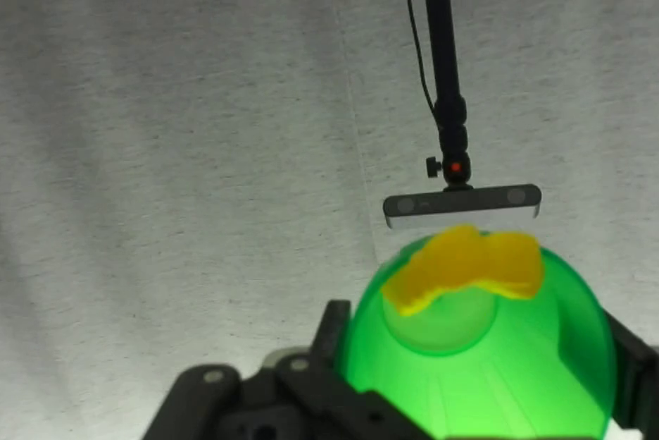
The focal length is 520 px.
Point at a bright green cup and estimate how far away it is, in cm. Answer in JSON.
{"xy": [493, 367], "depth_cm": 15.9}
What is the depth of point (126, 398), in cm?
128.5
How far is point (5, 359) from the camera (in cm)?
128.5
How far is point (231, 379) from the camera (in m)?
0.112
